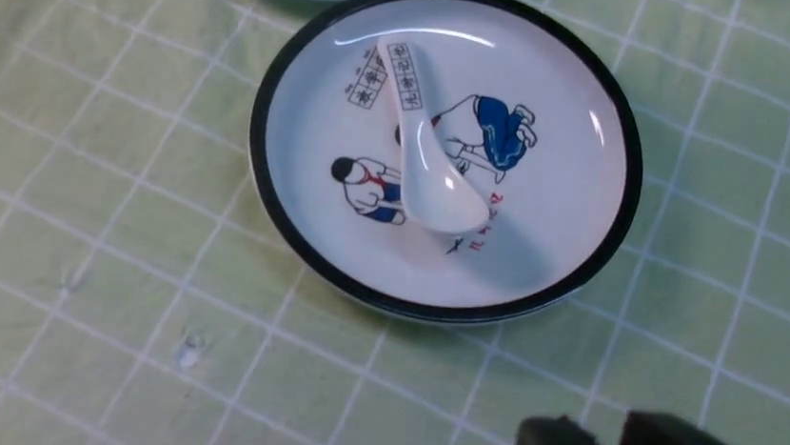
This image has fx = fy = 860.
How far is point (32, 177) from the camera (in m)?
0.43
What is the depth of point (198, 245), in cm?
42.1
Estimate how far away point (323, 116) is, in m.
0.45
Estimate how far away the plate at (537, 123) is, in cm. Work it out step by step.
Physical span ≈ 18.9 cm
Edges: (249, 140), (641, 166)
Span in the image = √((641 - 249)² + (166 - 140)²) = 393 px
Depth = focal length · physical span / span in the image = 860 · 18.9 / 393 = 41.4 cm
